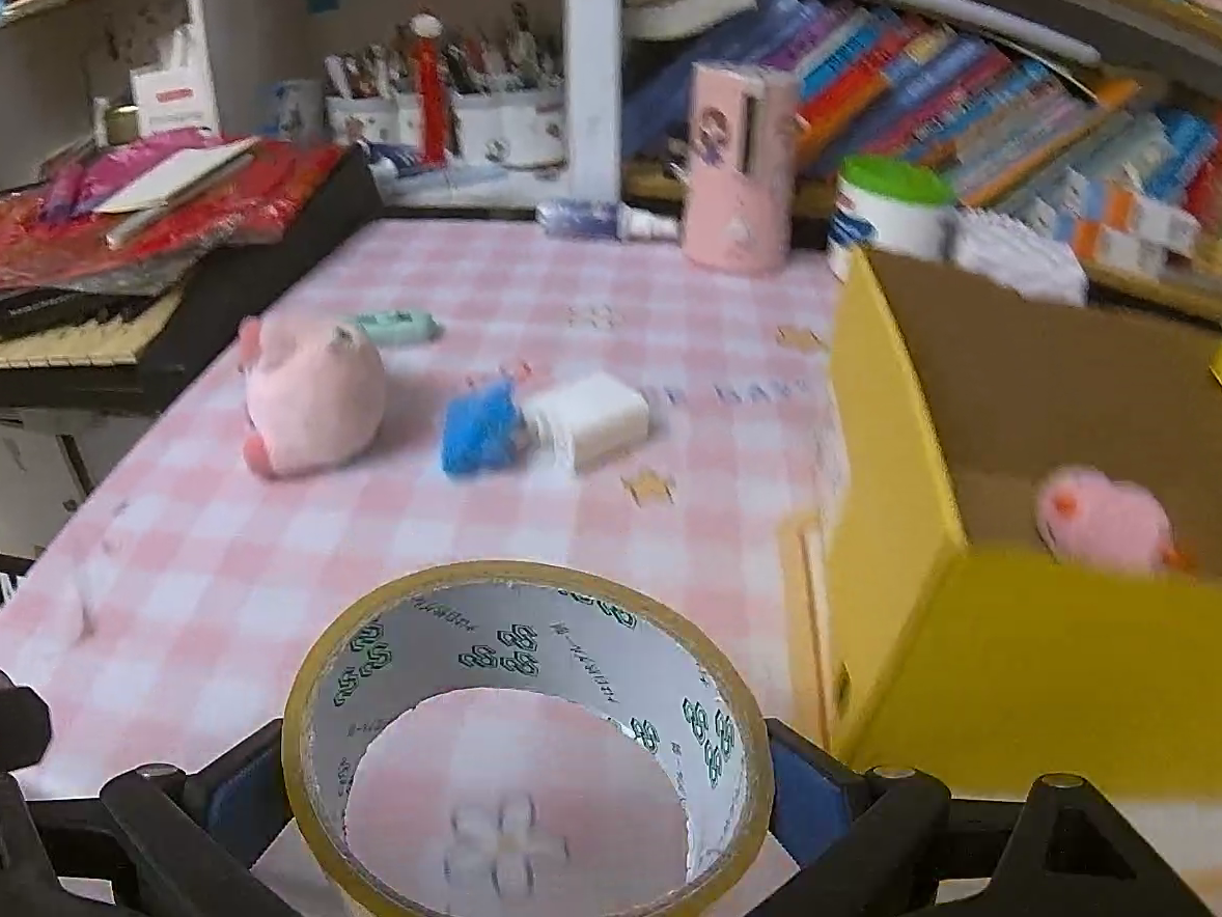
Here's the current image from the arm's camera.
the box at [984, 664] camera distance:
7.8 inches
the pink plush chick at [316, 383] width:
2.8 inches
